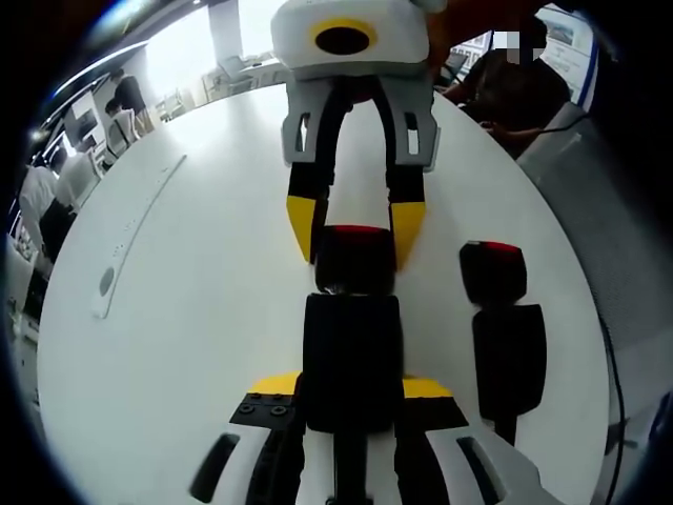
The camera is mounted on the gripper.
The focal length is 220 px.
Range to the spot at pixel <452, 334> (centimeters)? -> The spot at pixel <452, 334> sits about 14.0 centimeters away.
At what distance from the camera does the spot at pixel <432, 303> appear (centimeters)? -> The depth is 15.2 centimeters.
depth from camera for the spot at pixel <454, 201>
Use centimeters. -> Its depth is about 20.5 centimeters.
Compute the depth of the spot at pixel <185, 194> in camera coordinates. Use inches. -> Depth: 8.8 inches.
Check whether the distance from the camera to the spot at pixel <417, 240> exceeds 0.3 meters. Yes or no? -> no
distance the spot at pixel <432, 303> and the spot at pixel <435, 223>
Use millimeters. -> The distance is about 79 millimeters.
